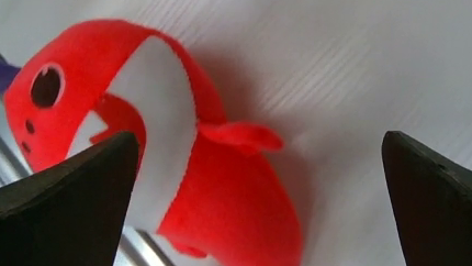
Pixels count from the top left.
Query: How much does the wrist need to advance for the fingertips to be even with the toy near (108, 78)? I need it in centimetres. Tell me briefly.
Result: About 5.5 cm.
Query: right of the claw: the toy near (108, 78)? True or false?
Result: false
